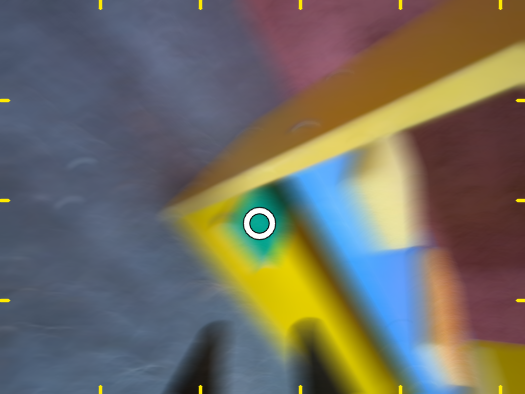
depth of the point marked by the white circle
Approximately 262 mm.
